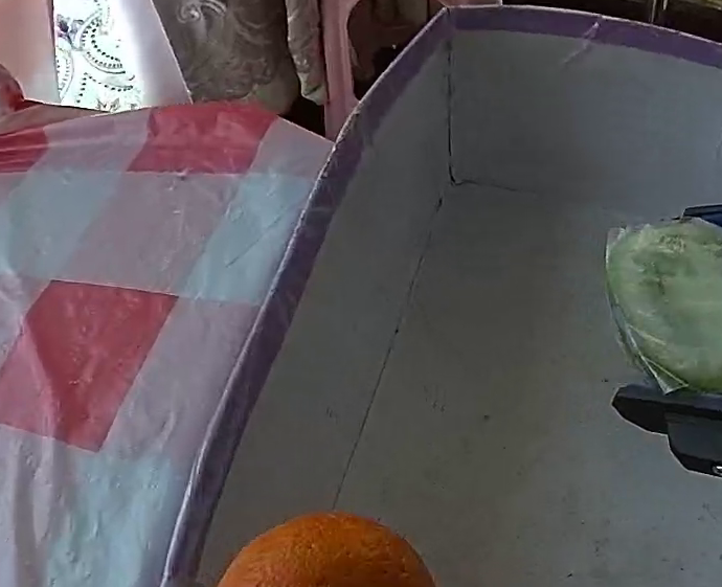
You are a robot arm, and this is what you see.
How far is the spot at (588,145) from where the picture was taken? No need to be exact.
13 inches
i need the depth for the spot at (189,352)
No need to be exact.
7 inches
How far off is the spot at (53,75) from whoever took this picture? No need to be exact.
14 inches
